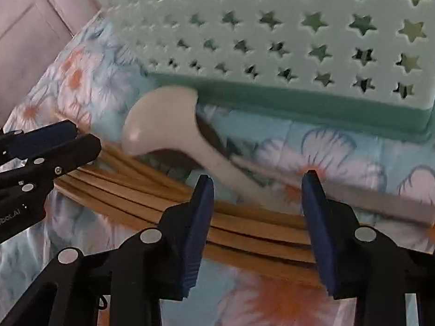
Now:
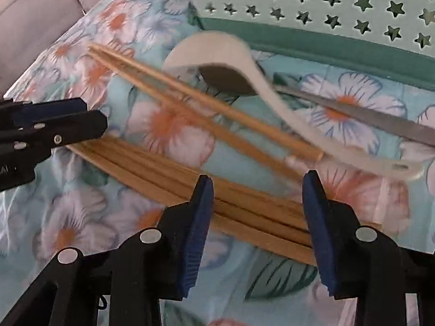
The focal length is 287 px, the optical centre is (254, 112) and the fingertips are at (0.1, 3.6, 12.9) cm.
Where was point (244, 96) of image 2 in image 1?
[196, 170]
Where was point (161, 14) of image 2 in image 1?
[113, 66]
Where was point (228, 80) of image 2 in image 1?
[175, 154]
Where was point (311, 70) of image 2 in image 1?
[269, 132]
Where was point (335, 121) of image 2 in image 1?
[295, 200]
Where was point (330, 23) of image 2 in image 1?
[284, 76]
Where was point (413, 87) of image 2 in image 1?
[395, 142]
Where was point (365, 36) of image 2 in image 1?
[329, 89]
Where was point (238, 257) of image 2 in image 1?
out of view
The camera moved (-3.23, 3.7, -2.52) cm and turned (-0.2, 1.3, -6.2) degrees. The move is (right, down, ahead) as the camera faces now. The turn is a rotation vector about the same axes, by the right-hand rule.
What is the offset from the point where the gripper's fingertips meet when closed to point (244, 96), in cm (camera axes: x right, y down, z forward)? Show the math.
Same point in image 1: (196, 170)
Lens distortion: small
Corrected for the turn = (196, 170) rotated by (0.2, -1.3, 6.2) degrees = (183, 162)
Disparity in y = 162 - 96 = 66 px
Pixels from centre = 162 - 112 = 50 px
Depth = (focal length · move down - pixels from centre · move ahead) / disparity = (287 · 3.7 - 50 · (-2.52)) / 66 = (1061.9 - (-126)) / 66 = 1187.9 / 66 = 18.0 cm
Right of the camera = (x - centre x) · depth / focal length = (244 - 254) · 18.0 / 287 = -0.6 cm
Down from the camera = (y - centre y) · depth / focal length = (96 - 112) · 18.0 / 287 = -1.0 cm
Offset = (right, down, depth) - fingertips = (-0.6, -1.0, 18.0) - (0.1, 3.6, 12.9) = (-0.7, -4.6, 5.1) cm
Would the fingertips close on that exact spot? no
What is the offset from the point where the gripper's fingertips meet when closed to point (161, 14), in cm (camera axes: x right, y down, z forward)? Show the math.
Same point in image 1: (113, 66)
Lens distortion: too large to triangulate
Depth by eye ≈ 23.4 cm
Right of the camera ≈ -8.2 cm
Down from the camera ≈ -8.7 cm
Offset = (right, down, depth) - fingertips = (-8.2, -8.7, 23.4) - (0.1, 3.6, 12.9) = (-8.3, -12.3, 10.5) cm
Would the fingertips close on that exact spot? no
